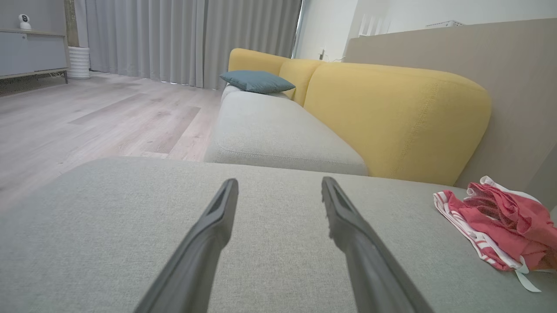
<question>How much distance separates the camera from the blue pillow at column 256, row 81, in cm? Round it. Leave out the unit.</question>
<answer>163</answer>
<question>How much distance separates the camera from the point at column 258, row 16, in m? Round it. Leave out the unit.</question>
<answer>3.18</answer>
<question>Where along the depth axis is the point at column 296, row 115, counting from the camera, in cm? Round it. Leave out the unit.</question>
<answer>110</answer>
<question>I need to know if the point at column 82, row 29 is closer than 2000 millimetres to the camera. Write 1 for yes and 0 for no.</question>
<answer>0</answer>
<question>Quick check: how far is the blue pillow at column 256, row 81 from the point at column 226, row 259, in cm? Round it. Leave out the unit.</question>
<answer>159</answer>
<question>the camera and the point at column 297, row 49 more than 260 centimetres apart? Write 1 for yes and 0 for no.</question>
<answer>1</answer>
